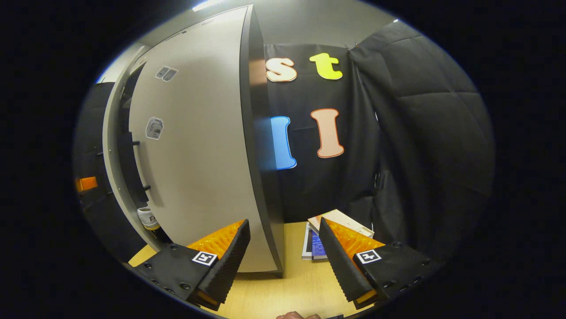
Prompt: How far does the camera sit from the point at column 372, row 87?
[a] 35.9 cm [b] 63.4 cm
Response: b

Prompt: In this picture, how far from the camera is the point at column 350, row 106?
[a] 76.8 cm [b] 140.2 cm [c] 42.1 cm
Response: a

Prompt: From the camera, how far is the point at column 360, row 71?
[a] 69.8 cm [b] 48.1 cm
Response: a

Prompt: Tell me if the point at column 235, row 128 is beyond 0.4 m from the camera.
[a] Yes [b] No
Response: b

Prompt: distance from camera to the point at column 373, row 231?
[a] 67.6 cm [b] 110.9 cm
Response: a

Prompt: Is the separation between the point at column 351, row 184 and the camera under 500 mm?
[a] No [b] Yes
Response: a

